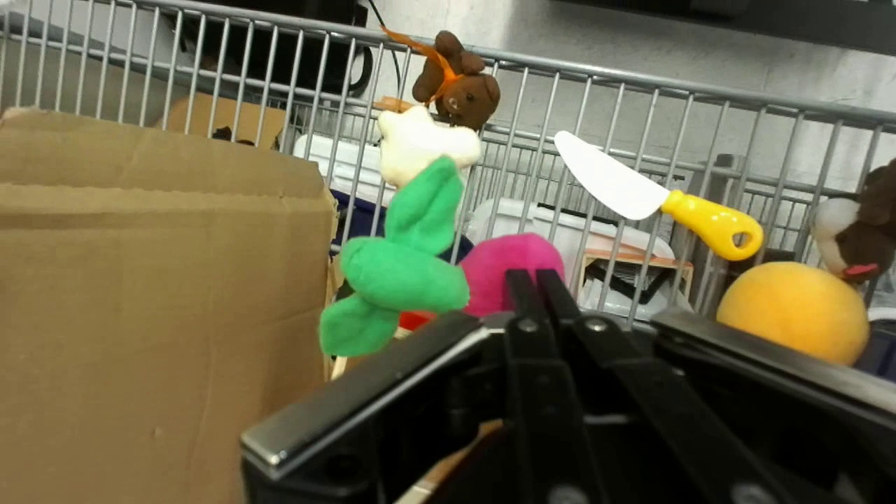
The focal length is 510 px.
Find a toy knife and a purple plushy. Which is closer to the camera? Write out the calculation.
Toy knife: at (620, 187), depth ≈ 31.6 cm
Purple plushy: at (527, 253), depth ≈ 18.1 cm
Compare the depths: 18.1 < 31.6
Closer: purple plushy
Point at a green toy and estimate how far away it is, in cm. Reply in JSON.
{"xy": [402, 281], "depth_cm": 16.0}
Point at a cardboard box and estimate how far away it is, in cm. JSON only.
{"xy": [166, 242], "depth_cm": 24.0}
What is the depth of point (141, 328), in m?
0.235
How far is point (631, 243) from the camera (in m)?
0.714
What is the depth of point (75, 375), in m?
0.214
